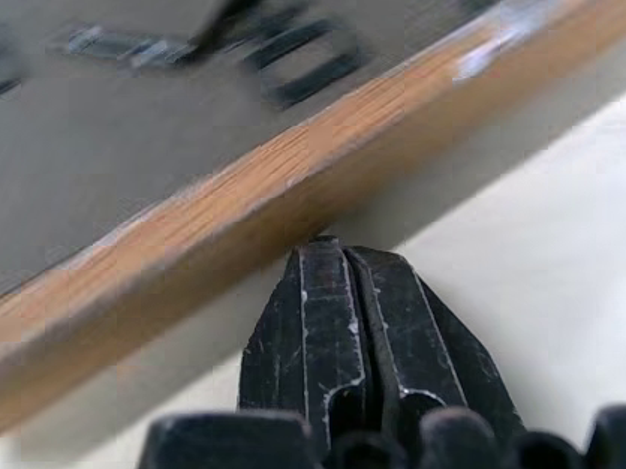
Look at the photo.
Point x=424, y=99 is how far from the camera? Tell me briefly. That's 0.107 m.
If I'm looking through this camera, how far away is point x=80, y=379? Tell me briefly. 0.108 m, roughly.
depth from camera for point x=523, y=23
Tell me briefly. Depth: 0.113 m.
